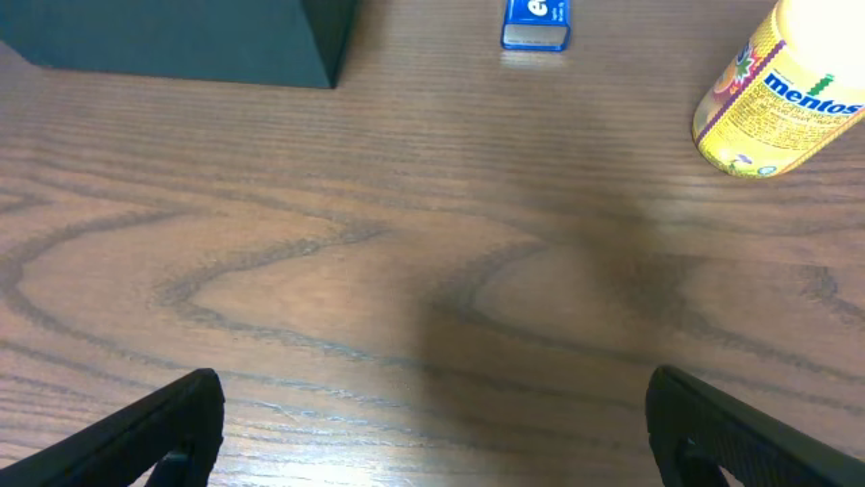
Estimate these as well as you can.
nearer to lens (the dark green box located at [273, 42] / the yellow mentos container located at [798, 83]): yellow mentos container
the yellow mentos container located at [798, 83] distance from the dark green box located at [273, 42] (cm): 24.1
